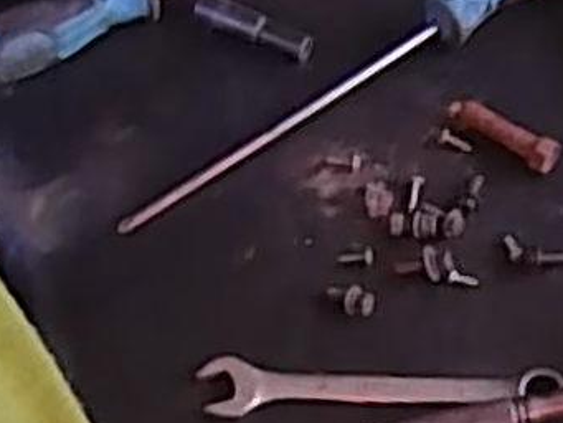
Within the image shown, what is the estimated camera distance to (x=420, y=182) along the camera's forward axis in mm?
599

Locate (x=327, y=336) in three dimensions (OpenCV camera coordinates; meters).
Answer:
(0.021, 0.057, 0.561)

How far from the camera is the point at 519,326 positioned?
560 millimetres

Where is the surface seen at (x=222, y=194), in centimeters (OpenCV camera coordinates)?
(-2.9, -0.9, 60.0)

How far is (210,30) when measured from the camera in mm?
643

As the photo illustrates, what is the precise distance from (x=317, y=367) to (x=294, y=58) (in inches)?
6.77

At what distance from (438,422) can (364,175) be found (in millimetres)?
134

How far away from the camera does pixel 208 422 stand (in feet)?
1.764

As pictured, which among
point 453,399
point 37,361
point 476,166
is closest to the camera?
point 37,361

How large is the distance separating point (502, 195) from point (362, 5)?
0.432ft

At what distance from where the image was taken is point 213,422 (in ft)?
1.766

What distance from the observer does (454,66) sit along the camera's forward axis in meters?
0.635

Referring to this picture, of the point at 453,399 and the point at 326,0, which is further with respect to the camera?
the point at 326,0

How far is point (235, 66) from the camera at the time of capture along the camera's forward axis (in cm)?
63.5

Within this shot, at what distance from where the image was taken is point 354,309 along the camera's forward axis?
56.5 centimetres

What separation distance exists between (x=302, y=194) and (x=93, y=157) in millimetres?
104

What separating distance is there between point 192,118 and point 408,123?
110 millimetres

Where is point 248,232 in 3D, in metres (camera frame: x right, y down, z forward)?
(-0.016, 0.010, 0.590)

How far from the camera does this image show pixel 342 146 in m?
0.615

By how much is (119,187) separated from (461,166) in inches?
6.65

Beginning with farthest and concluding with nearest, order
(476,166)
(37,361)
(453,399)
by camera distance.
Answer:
(476,166)
(453,399)
(37,361)

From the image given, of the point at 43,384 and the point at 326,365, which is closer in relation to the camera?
the point at 43,384
